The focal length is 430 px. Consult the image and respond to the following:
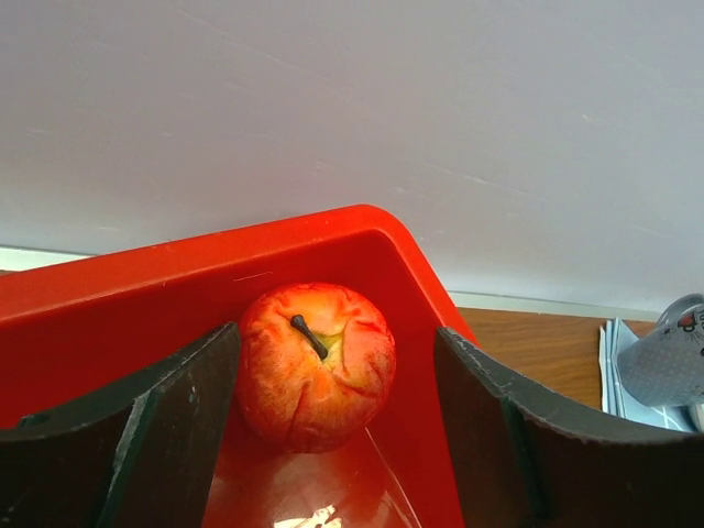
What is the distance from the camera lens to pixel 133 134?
155 millimetres

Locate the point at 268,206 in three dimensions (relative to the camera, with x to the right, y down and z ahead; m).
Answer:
(-0.043, -0.029, 0.204)

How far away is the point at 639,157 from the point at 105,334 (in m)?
0.260

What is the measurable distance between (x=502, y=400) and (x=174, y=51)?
13.6 cm

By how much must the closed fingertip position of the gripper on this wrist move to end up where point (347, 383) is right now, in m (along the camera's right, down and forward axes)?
(0.004, 0.017, 0.003)

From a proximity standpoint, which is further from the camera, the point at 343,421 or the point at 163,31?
the point at 343,421

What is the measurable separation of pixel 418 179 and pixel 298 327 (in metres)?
0.098

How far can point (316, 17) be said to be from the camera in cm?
13.4

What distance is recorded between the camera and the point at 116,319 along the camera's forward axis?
4.84 inches

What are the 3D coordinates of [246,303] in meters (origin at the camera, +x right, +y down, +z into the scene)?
(-0.043, 0.014, 0.166)

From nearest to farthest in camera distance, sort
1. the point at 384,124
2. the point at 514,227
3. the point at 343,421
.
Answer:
1. the point at 343,421
2. the point at 384,124
3. the point at 514,227

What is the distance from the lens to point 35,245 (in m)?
0.193

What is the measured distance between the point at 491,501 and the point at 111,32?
15.9 cm

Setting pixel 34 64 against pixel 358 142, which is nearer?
pixel 34 64

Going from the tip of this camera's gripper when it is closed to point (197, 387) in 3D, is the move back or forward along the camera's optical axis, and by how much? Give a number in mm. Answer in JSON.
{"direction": "back", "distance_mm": 39}

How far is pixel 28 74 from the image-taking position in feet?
0.425

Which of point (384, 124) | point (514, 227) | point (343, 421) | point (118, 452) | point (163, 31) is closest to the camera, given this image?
point (118, 452)

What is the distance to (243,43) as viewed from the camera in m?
0.135

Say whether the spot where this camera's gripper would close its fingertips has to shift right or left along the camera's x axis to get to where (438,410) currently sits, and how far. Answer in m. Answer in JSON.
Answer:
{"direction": "right", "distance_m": 0.041}

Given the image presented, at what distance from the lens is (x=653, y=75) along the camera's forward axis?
183mm

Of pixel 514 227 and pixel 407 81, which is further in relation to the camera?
pixel 514 227

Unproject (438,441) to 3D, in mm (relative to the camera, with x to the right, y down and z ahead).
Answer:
(34, 74, 183)

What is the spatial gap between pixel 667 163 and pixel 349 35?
20.1 centimetres

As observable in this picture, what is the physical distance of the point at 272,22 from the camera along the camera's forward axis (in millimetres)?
132

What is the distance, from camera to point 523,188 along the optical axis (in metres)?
0.231

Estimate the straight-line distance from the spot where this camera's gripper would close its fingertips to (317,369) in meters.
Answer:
0.013

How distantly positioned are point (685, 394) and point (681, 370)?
0.068 feet
